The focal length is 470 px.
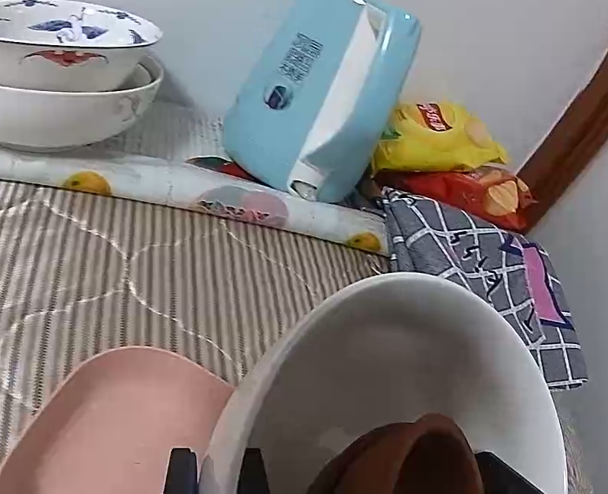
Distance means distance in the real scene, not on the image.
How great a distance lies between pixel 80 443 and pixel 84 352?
0.07 m

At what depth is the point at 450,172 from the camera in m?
0.52

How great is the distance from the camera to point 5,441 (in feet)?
0.61

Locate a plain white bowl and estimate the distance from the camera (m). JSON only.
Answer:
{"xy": [44, 105], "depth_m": 0.274}

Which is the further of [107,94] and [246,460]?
[107,94]

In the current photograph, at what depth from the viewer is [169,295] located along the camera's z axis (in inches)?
11.95

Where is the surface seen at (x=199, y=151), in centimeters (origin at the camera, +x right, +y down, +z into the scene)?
(-9.8, -9.6, 44.7)

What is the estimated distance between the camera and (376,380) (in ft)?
0.47

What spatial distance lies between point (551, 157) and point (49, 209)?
0.69 m

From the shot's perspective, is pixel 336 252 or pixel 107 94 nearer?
pixel 107 94

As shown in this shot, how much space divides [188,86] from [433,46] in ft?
0.98

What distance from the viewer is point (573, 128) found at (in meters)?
0.63

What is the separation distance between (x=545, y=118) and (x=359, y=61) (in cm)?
45.2

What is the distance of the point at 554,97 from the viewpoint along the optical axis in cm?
62.3

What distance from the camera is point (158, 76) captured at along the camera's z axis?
1.191 ft

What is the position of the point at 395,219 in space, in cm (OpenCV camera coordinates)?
(8.4, -2.6, 42.7)

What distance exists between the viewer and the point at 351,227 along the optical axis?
42.4cm

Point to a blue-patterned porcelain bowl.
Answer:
(57,40)

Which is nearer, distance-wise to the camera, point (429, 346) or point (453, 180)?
point (429, 346)
